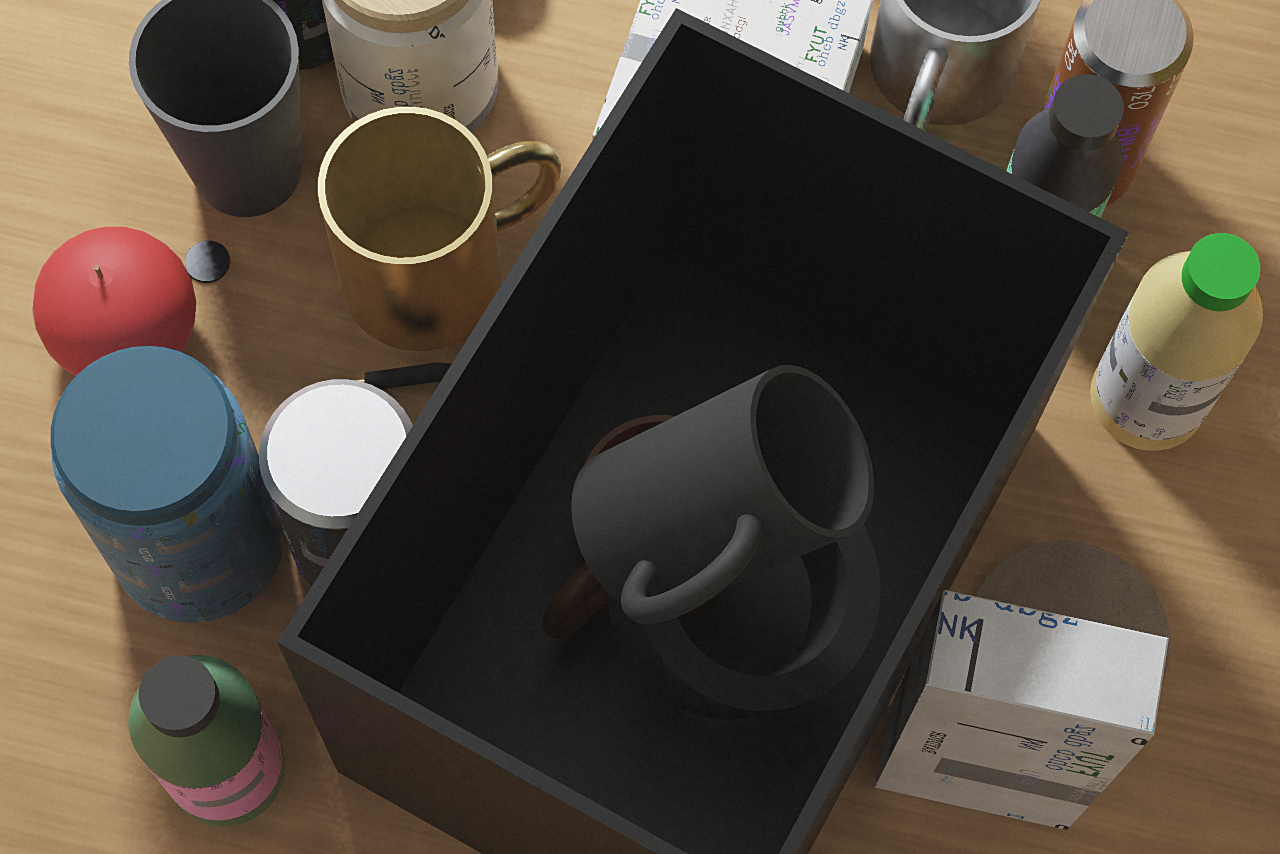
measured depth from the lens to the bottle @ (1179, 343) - 106cm
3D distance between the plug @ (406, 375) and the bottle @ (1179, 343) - 35cm
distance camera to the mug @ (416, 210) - 119cm
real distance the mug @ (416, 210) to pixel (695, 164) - 17cm
